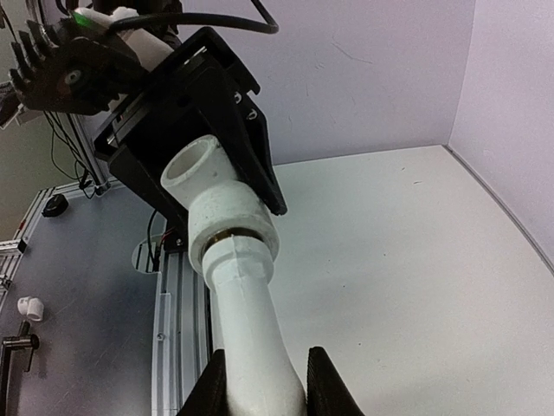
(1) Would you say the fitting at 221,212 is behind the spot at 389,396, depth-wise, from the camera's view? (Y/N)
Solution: N
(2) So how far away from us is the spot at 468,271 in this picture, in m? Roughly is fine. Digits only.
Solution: 0.48
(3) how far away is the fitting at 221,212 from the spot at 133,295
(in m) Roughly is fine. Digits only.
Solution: 0.48
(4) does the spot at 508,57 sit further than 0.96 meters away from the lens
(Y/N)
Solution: N
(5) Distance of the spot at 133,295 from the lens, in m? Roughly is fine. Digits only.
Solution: 0.50
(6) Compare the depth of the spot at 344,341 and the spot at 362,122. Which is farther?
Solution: spot at 362,122
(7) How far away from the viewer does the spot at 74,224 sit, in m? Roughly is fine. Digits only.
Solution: 0.66
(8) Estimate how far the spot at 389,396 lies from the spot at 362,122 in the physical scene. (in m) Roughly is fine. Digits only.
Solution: 0.64
